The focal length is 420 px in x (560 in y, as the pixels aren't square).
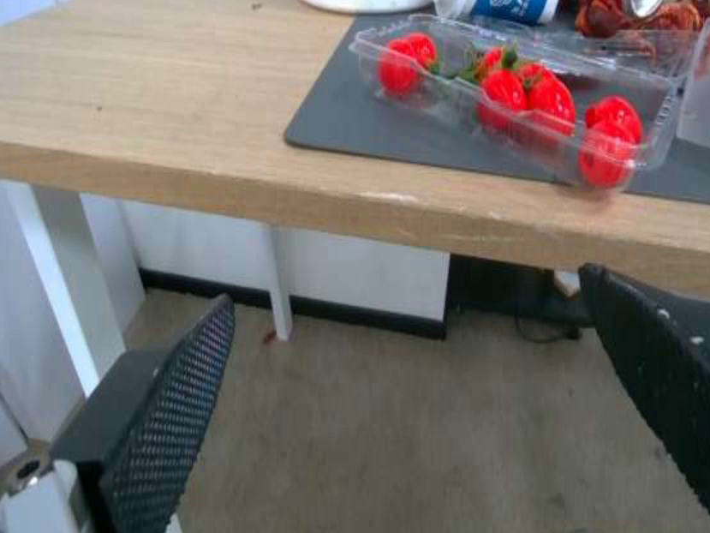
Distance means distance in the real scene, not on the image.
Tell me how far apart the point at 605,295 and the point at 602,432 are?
1019 millimetres

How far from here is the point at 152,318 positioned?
1170 millimetres

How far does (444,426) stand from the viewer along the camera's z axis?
0.95m

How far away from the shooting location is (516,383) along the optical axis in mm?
1023

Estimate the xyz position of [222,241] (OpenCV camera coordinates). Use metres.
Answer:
(-0.351, -0.049, 1.118)

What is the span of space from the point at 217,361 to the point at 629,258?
0.19 meters

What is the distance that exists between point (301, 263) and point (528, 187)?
0.90m

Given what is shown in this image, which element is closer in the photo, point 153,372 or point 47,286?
point 153,372

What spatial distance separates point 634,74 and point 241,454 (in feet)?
2.88

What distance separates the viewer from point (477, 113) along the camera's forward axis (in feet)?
0.77

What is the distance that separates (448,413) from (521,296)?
335 mm

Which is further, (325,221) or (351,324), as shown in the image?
(351,324)

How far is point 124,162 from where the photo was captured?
0.24 meters

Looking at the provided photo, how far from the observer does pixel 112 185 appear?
0.803ft

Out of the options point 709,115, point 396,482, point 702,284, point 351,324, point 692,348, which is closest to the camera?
point 692,348

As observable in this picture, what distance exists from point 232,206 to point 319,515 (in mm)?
712

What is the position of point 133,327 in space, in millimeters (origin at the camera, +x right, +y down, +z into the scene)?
(-603, 126, 1151)

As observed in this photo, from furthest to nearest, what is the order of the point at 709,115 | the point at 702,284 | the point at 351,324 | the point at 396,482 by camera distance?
the point at 351,324
the point at 396,482
the point at 709,115
the point at 702,284

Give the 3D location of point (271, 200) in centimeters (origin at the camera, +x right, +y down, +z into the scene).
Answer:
(-4.5, -2.6, 22.6)

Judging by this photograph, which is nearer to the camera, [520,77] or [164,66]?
[520,77]

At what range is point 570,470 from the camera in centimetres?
88.1

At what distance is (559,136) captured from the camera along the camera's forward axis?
20.3 cm

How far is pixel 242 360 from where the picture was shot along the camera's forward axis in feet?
3.53
